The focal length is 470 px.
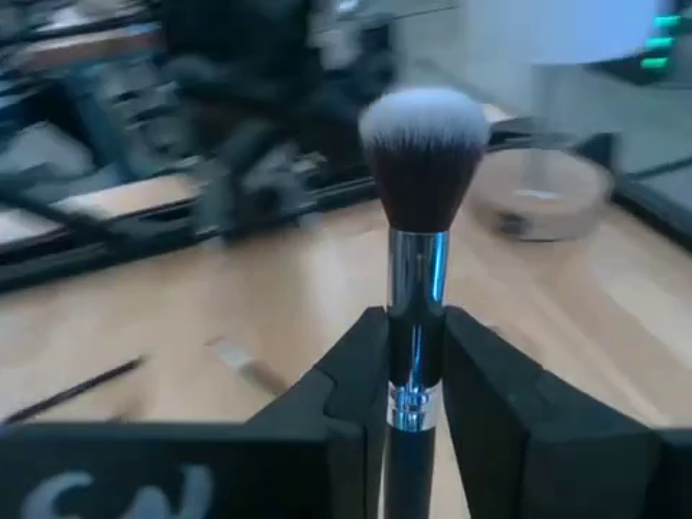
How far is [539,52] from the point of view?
1.200ft

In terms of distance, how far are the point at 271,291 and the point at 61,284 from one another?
226 millimetres

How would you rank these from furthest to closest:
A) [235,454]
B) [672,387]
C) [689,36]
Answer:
1. [689,36]
2. [672,387]
3. [235,454]

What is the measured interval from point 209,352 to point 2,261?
0.918ft

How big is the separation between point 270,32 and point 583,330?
1.045ft

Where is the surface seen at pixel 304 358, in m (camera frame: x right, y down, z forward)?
(-0.032, 0.078, 0.367)

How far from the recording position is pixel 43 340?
0.422 metres

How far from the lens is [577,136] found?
530 millimetres

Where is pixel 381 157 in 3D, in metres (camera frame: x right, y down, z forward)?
(0.007, -0.019, 0.089)

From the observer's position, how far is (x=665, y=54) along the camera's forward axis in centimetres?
262.8

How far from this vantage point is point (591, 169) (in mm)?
464

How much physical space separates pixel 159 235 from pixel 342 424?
1.584 ft

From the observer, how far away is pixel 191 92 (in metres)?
0.349

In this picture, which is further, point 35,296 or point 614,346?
point 35,296

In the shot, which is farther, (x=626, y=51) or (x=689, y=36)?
(x=689, y=36)

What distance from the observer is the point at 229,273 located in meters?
0.465

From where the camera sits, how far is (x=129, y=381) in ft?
1.217

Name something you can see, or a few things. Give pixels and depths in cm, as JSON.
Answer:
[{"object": "silver ferrule", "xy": [407, 378], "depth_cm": 9.9}]
